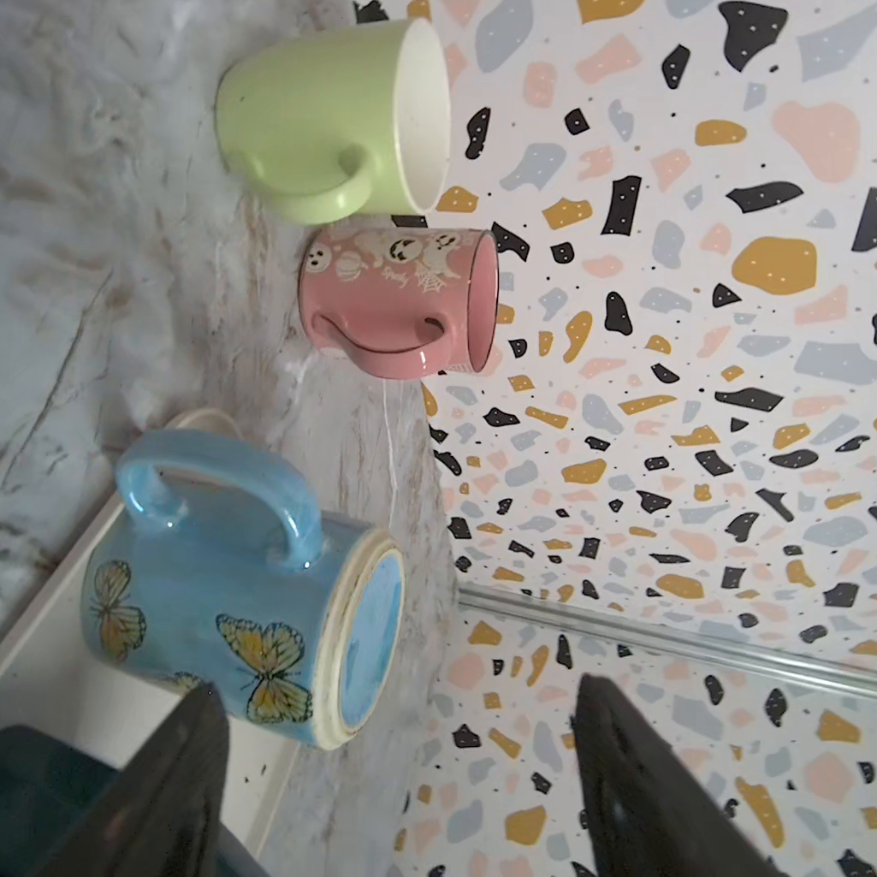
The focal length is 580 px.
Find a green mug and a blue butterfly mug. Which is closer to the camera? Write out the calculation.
Green mug: pixel (316, 118), depth ≈ 26.2 cm
Blue butterfly mug: pixel (210, 587), depth ≈ 22.2 cm
Compare the depths: 22.2 < 26.2
Closer to the camera: blue butterfly mug
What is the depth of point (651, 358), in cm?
59.3
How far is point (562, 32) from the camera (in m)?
0.422
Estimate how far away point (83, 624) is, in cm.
24.1
